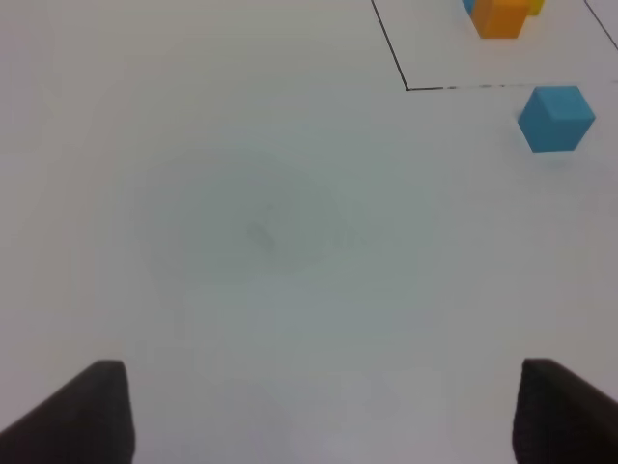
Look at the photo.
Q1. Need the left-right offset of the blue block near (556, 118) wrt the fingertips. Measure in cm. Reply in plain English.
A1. Close to 19.2 centimetres to the right.

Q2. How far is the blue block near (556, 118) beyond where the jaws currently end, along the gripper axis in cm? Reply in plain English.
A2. I'd say 36.6 centimetres.

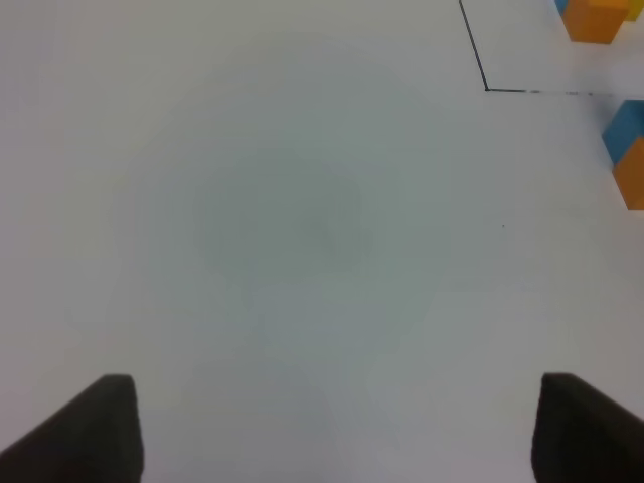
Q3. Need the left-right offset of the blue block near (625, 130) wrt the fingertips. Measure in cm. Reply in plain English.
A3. Close to 22.8 centimetres to the right.

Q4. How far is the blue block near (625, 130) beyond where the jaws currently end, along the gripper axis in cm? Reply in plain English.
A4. I'd say 36.7 centimetres.

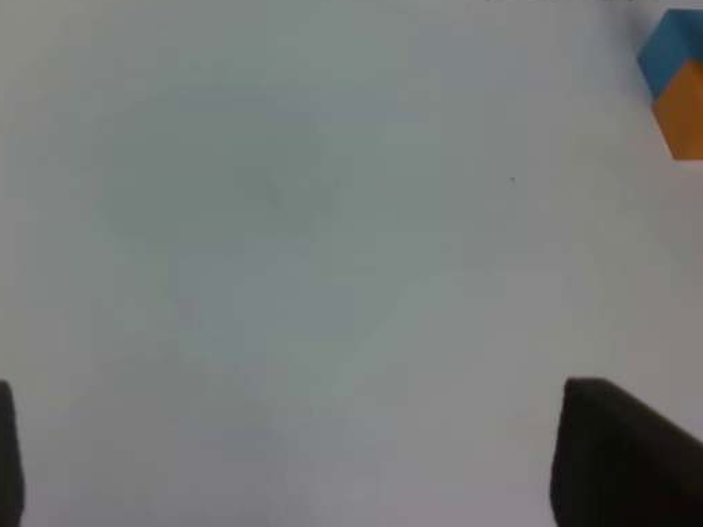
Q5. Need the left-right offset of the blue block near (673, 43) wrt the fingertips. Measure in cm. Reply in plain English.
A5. Close to 22.6 centimetres to the right.

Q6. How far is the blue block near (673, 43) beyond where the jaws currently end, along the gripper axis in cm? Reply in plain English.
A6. I'd say 37.0 centimetres.

